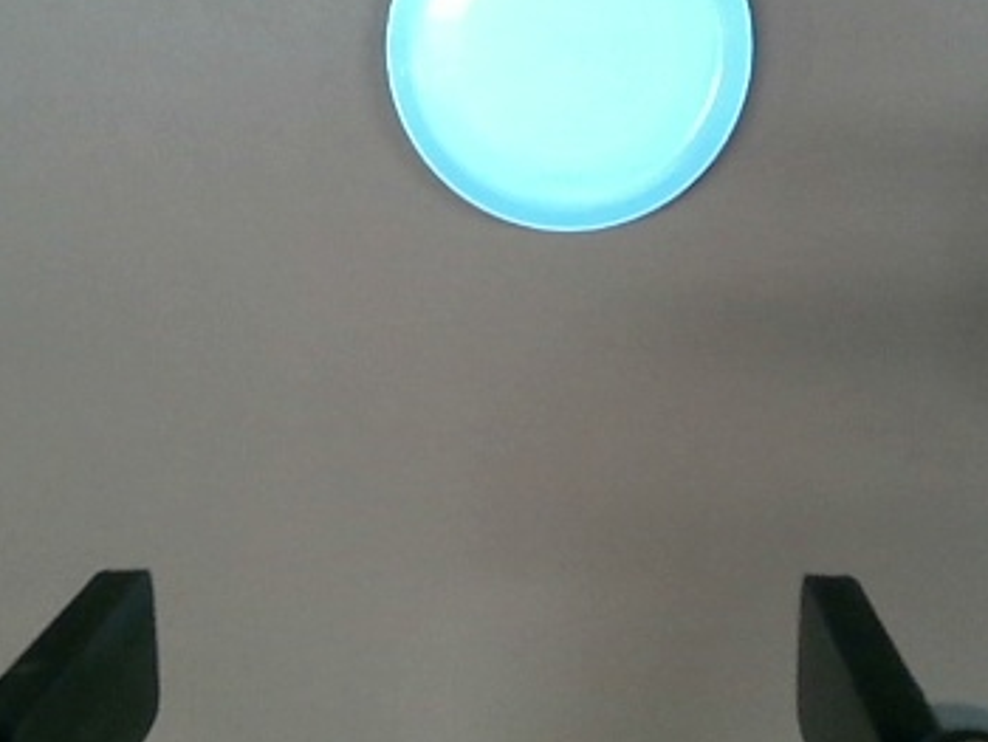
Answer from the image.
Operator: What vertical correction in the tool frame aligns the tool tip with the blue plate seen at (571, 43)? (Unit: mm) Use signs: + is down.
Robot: -119
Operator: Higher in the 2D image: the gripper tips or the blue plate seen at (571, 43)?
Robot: the blue plate seen at (571, 43)
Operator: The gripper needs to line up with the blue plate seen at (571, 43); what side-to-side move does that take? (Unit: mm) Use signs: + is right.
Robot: 23
